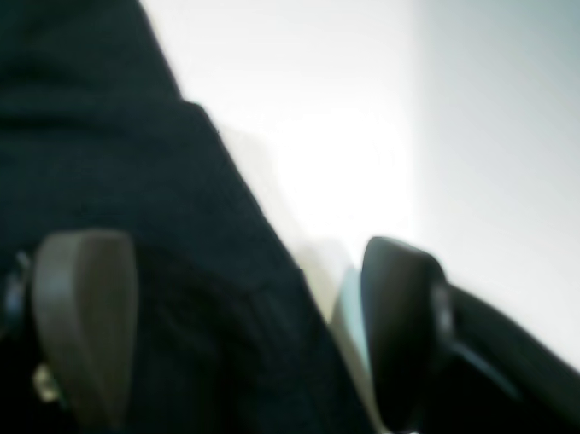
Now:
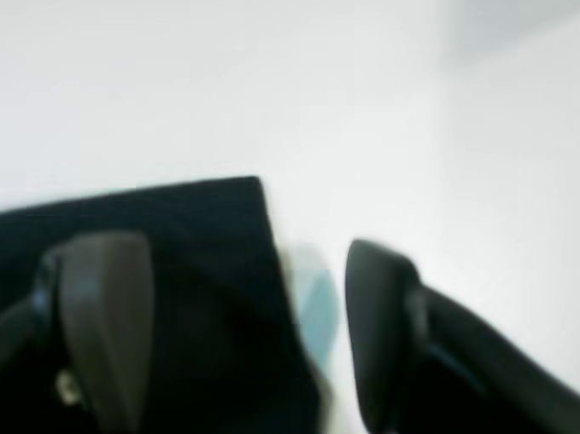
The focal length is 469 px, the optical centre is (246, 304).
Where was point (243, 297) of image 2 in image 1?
moved
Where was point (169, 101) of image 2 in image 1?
out of view
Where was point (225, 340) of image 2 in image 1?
moved
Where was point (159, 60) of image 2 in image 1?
out of view
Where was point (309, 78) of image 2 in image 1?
out of view
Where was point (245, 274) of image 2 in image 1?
moved
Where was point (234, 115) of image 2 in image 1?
out of view
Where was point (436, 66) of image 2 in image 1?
out of view
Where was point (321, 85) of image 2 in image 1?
out of view
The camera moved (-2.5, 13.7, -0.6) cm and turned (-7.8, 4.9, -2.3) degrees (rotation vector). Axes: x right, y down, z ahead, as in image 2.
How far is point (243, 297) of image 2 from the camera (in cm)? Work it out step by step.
Same point in image 1: it moved, so can't triangulate
Estimated depth ~ 11.7 cm
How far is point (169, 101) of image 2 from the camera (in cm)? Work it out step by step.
Same point in image 1: out of view, so can't triangulate
Estimated depth ~ 12.1 cm
